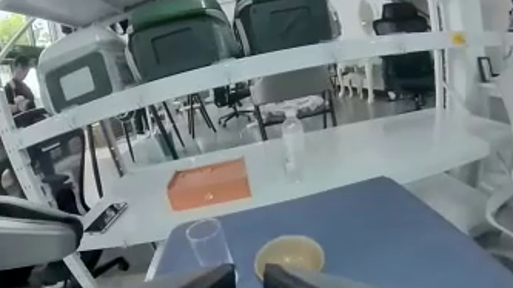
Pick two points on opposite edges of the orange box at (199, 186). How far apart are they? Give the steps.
Real size ≈ 23.8 cm
Edges: (169, 192), (247, 177)
Size in the image = √((247 - 169)² + (192 - 177)²) = 79 px
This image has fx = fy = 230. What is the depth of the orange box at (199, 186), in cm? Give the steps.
Distance = focal length · real size / size in the image = 230 · 23.8 / 79 = 69.3 cm
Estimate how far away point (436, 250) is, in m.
0.341
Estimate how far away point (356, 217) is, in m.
0.489
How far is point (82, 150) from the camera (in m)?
1.036
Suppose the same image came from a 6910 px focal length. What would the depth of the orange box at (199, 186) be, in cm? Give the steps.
Distance = focal length · real size / size in the image = 6910 · 23.8 / 79 = 2081.7 cm
